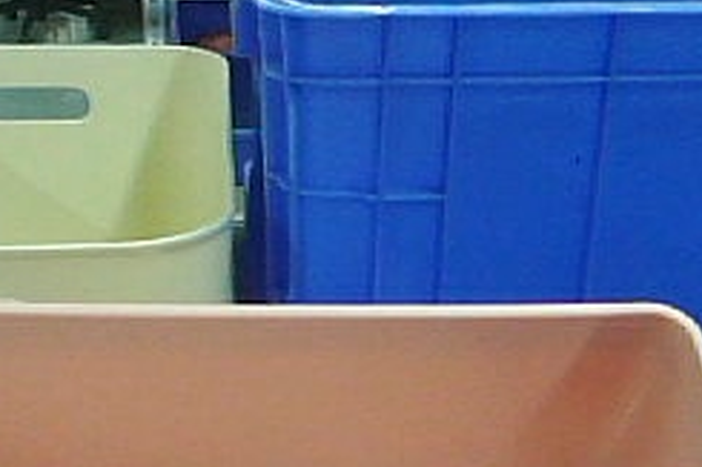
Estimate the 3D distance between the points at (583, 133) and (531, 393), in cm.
20.0
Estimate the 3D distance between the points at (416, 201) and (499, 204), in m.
0.036
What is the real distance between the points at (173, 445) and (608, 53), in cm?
26.4
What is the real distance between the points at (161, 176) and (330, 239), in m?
0.340
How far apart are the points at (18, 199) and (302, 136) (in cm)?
38.2
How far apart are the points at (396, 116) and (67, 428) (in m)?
0.227
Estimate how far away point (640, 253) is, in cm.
61.7
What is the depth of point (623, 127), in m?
0.593
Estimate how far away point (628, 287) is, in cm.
62.4
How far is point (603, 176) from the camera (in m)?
0.600
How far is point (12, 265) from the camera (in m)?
0.579
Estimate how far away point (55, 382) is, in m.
0.424
